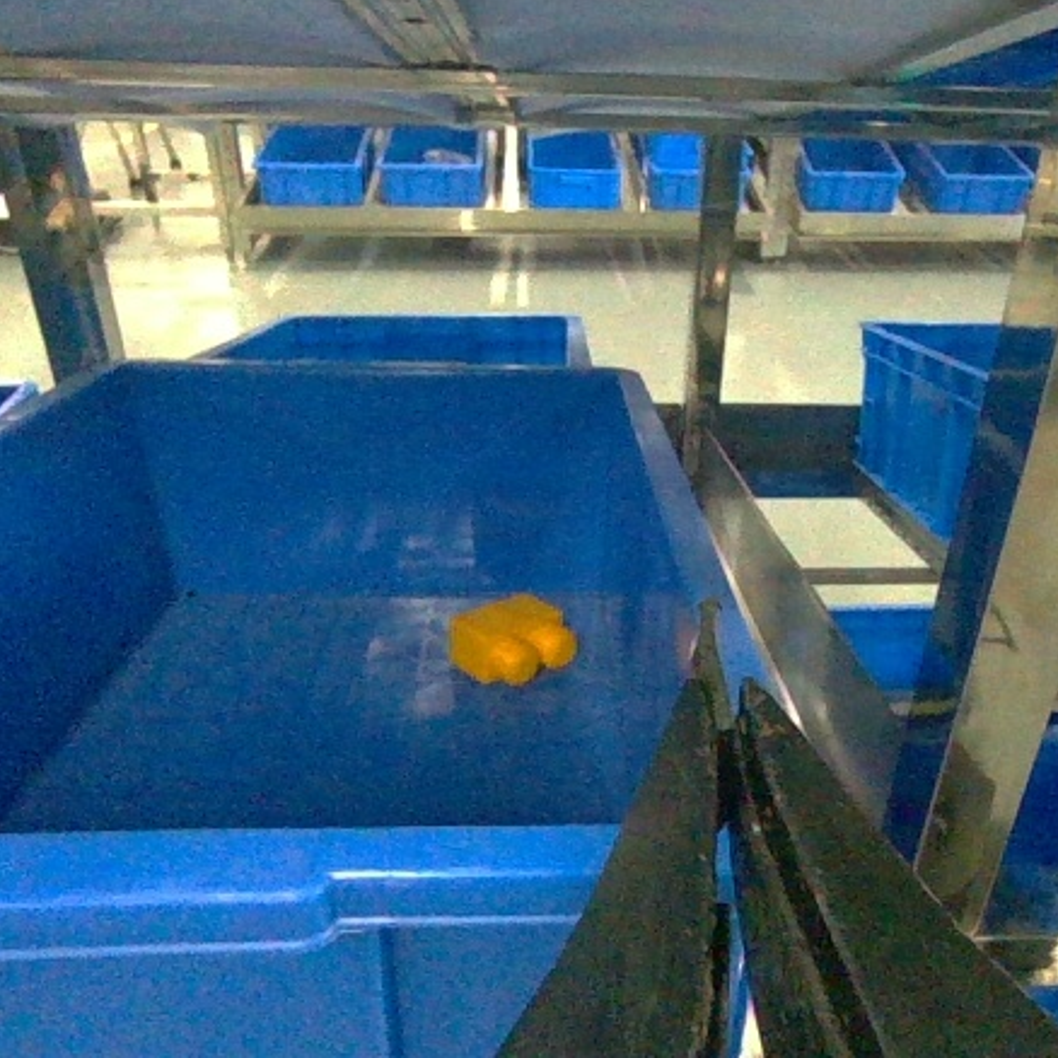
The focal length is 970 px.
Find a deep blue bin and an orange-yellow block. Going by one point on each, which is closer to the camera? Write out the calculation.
Deep blue bin: at (493, 339), depth ~ 107.5 cm
Orange-yellow block: at (503, 641), depth ~ 59.3 cm
Comparison: 59.3 < 107.5
Closer: orange-yellow block
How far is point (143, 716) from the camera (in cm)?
55.6
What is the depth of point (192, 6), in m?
0.312
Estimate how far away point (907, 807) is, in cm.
40.5
